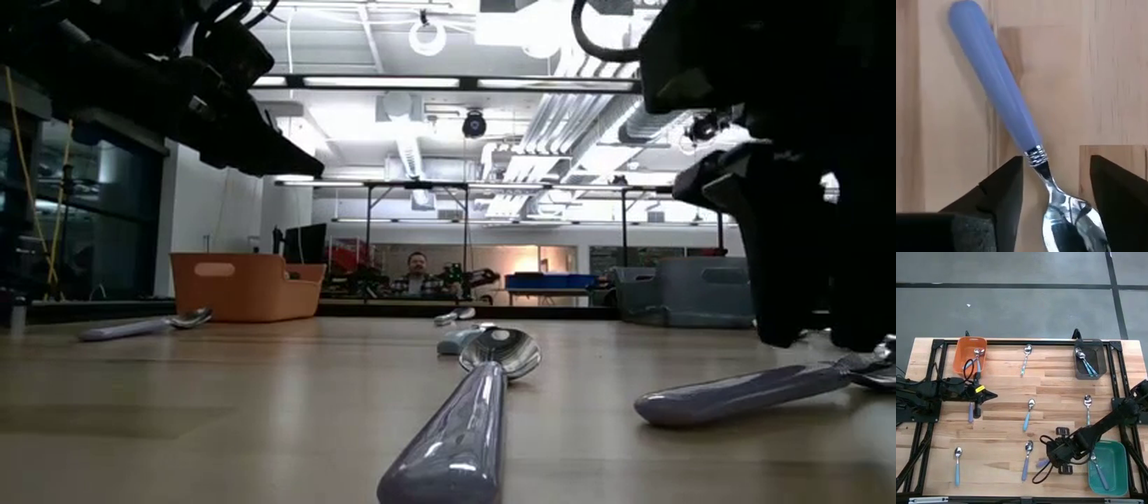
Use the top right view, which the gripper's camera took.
which direction should the robot hand go, and how much, to face the purple-handled spoon at pixel (1001, 98) straight on left: 2.8 cm; up: 3.0 cm
How far ahead along the tool axis is the purple-handled spoon at pixel (1001, 98) from the TCP? 1.2 cm
